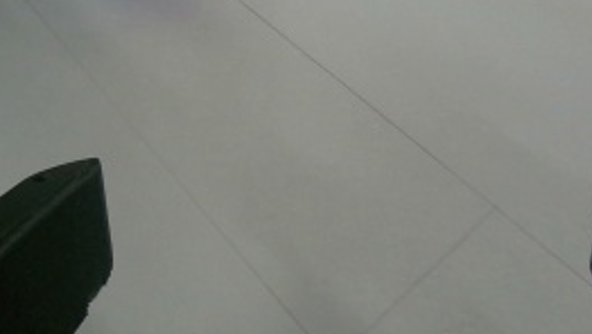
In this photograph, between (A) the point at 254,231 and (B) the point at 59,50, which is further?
(B) the point at 59,50

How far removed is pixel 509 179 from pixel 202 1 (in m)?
0.194

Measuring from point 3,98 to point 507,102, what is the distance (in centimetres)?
25.9

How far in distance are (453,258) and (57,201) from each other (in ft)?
0.529

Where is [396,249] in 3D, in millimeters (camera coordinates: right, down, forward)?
(41, 34, 202)

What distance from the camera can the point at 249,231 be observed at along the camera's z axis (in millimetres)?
212

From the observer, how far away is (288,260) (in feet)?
0.669

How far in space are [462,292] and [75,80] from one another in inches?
8.62

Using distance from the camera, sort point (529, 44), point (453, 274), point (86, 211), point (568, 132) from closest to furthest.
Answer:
point (86, 211) → point (453, 274) → point (568, 132) → point (529, 44)

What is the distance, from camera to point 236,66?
0.845 feet

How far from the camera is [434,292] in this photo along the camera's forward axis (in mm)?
192

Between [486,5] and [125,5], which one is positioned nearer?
[486,5]

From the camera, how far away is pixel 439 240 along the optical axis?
0.202m

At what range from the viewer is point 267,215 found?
0.215 meters

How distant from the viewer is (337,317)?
0.191 m

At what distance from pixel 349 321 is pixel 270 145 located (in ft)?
0.287

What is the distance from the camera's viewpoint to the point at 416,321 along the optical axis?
18.8 cm

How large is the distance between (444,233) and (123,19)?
0.213 meters

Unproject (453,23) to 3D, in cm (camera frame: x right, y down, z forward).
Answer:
(8.4, -7.7, 25.9)

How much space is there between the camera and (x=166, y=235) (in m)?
0.215

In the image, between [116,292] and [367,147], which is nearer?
[116,292]

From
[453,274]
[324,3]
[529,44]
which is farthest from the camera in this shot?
[324,3]

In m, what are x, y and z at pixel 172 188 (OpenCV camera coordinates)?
(-0.056, 0.010, 0.226)
